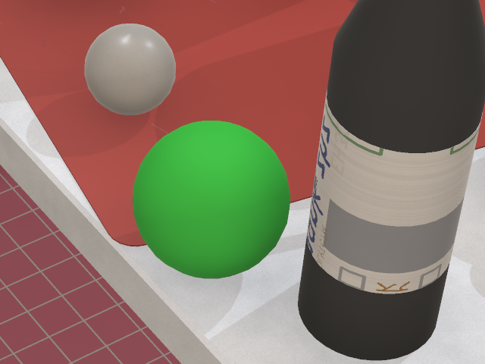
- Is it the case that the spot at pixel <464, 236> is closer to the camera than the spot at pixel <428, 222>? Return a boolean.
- false
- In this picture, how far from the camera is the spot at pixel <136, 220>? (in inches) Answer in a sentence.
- It's about 29.0 inches away.
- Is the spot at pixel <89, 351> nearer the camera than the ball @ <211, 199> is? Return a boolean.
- false
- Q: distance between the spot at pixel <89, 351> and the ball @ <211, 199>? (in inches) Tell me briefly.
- Approximately 37.1 inches.
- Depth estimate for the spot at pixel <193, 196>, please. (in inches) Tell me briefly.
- 28.1 inches, roughly.
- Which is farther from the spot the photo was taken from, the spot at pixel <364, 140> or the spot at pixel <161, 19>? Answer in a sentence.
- My answer is the spot at pixel <161, 19>.
